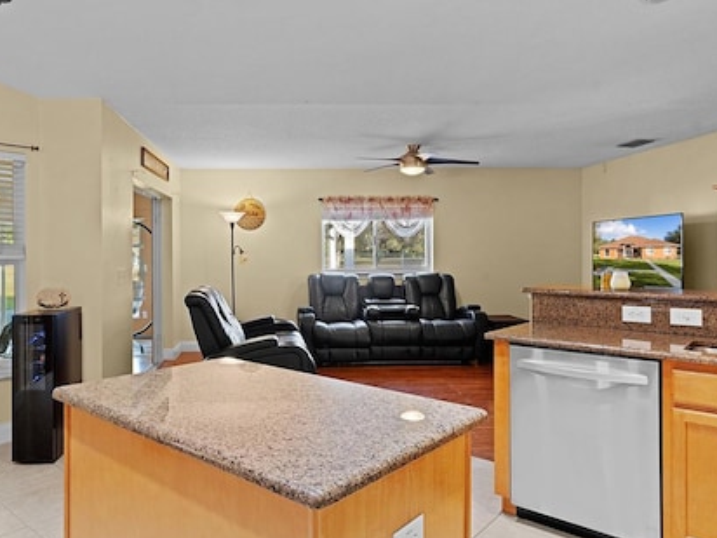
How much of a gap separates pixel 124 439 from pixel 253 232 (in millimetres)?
5542

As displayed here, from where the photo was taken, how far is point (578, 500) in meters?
2.33

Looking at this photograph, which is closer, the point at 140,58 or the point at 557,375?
the point at 557,375

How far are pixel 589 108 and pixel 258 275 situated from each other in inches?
163

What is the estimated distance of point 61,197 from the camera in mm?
3320

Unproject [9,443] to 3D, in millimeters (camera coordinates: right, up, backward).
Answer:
(-2337, -1168, -3113)

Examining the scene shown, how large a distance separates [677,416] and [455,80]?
237cm

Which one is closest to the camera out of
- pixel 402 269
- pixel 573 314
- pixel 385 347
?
pixel 573 314

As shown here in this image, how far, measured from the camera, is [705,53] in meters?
3.25

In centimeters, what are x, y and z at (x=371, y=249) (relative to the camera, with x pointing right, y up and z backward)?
(14, 26, -690)

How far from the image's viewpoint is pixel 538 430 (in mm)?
2401

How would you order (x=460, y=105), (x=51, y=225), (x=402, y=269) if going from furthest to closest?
(x=402, y=269) > (x=460, y=105) > (x=51, y=225)

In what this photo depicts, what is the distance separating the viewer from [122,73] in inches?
119

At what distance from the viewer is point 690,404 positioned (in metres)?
2.09

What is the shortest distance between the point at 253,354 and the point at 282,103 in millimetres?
1912

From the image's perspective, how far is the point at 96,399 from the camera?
1192 mm

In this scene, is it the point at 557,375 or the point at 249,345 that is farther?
the point at 249,345

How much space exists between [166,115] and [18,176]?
1238 mm

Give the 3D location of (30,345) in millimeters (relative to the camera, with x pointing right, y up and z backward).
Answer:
(-2010, -471, -2853)

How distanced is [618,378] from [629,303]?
0.58m

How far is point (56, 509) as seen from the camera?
232cm

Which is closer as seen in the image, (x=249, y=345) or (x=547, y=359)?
(x=547, y=359)

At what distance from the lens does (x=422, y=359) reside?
19.0 feet
